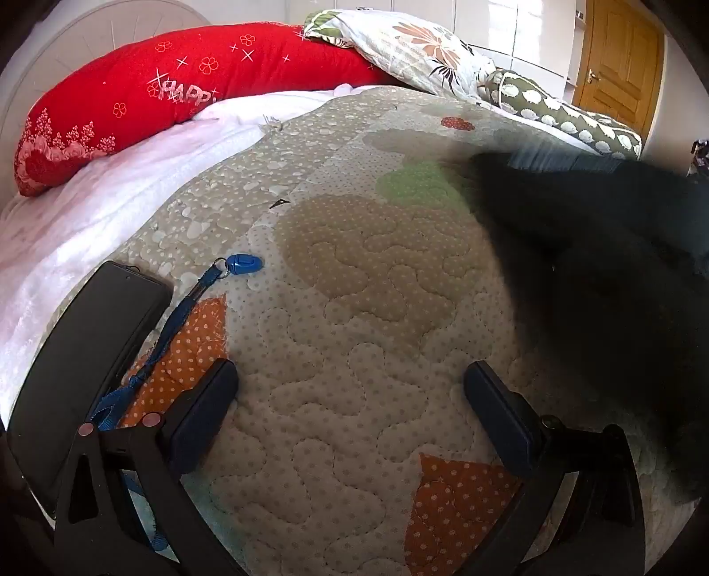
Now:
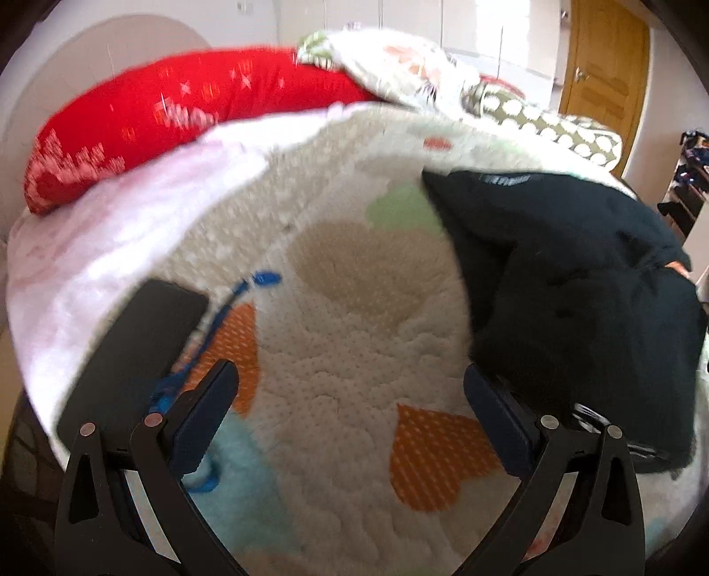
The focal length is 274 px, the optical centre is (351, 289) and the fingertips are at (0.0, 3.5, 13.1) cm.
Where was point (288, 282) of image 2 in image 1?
[272, 270]
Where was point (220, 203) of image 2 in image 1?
[203, 175]
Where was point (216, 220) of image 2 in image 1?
[195, 194]
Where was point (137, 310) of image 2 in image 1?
[87, 301]
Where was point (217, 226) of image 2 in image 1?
[195, 200]
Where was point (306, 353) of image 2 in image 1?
[292, 375]
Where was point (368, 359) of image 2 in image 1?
[380, 387]
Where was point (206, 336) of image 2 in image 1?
[163, 341]
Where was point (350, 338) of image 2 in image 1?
[355, 354]
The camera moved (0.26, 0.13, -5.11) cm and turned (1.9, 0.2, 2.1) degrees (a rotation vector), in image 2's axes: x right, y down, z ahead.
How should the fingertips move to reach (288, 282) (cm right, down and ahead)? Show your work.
Match in image 1: (272, 270)
Lens distortion: too large to triangulate
Depth by eye ~ 19.1 cm
Right of the camera = (x - centre x) * depth / focal length = (288 - 351) * 19.1 / 274 = -4.4 cm
Down from the camera = (y - centre y) * depth / focal length = (282 - 289) * 19.1 / 274 = -0.5 cm
From the fingertips = (right, down, depth) - fingertips = (-4.4, -0.5, 19.1) - (0.0, 3.5, 13.1) = (-4.4, -4.0, 6.0) cm
Is that point where the fingertips would close? no
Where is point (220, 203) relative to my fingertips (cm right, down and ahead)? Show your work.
Match in image 1: (203, 175)
Lens distortion: too large to triangulate
Depth by eye ~ 27.1 cm
Right of the camera ~ -14.6 cm
Down from the camera ~ -9.7 cm
From the fingertips = (right, down, depth) - fingertips = (-14.6, -9.7, 27.1) - (0.0, 3.5, 13.1) = (-14.6, -13.2, 14.0) cm
Is that point where the fingertips would close? no
